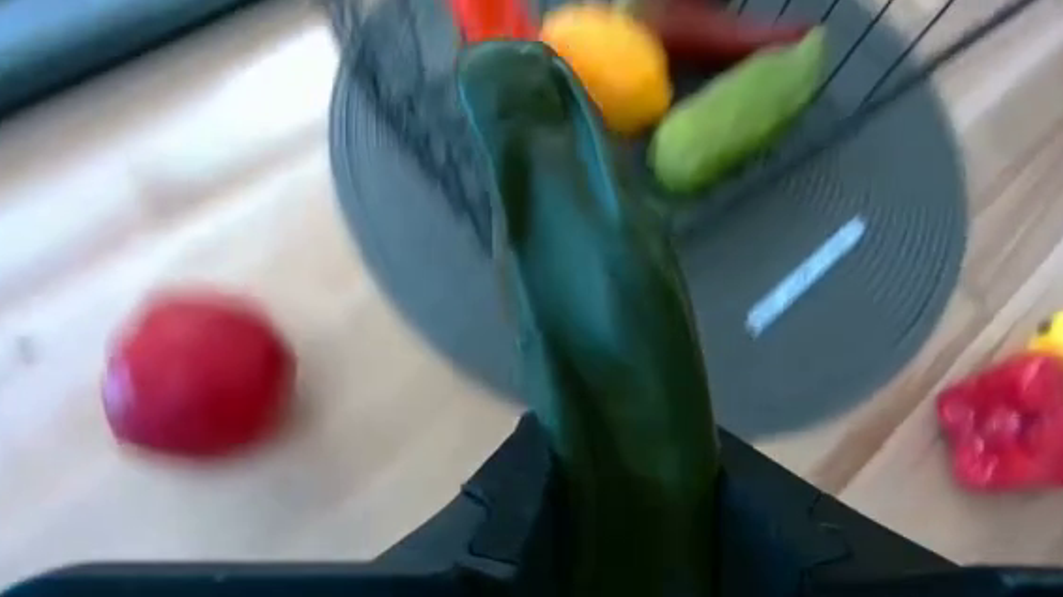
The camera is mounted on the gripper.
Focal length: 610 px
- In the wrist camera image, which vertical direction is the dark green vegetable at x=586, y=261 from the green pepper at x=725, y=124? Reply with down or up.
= down
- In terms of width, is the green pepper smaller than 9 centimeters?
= Yes.
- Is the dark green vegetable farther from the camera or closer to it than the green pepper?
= closer
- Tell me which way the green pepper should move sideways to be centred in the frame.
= left
